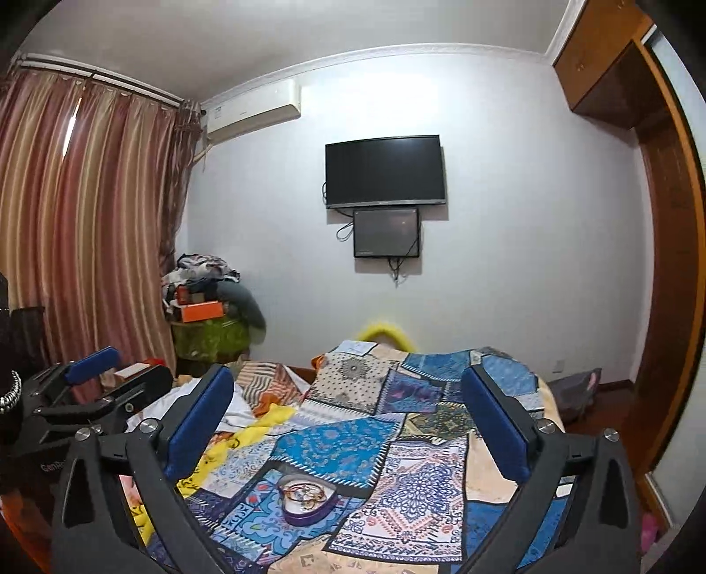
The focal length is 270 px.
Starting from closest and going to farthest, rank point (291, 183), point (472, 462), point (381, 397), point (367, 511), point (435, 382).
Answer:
1. point (367, 511)
2. point (472, 462)
3. point (381, 397)
4. point (435, 382)
5. point (291, 183)

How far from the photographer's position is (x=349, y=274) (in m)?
1.726

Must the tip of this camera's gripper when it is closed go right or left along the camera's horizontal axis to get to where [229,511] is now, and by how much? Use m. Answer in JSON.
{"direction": "left", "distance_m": 0.189}

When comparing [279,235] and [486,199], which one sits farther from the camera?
[279,235]

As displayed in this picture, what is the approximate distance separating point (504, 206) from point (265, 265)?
1641mm

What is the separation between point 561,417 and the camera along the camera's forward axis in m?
1.087

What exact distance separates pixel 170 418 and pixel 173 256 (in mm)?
2360

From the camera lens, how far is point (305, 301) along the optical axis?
72.52 inches

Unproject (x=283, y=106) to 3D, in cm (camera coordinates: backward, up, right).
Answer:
(-156.3, 130.1, -42.4)

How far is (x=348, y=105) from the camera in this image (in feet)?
5.118

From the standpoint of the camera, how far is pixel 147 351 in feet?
5.009

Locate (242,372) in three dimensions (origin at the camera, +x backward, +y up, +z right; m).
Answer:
(-1.255, -0.400, -0.503)

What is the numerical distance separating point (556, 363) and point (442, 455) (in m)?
1.586

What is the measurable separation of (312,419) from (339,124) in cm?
173.9

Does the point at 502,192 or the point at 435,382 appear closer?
the point at 435,382

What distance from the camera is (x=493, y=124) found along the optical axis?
1.303 meters

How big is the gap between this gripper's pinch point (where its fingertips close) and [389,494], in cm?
34.4

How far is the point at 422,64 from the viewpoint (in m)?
1.354

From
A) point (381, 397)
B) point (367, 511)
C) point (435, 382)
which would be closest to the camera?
point (367, 511)

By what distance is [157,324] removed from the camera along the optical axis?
1592 millimetres

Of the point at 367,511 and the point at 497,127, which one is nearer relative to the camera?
the point at 367,511

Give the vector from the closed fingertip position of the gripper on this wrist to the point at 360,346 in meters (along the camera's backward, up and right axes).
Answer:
(-0.889, -0.170, 0.060)

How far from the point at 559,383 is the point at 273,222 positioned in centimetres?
221.3

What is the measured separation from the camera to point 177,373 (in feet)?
5.647

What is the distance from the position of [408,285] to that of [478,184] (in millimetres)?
767

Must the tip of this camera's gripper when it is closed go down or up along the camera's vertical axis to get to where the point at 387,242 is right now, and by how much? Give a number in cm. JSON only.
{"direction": "up", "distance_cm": 32.2}

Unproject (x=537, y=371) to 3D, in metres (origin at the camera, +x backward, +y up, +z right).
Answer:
(-1.425, -0.528, 1.289)
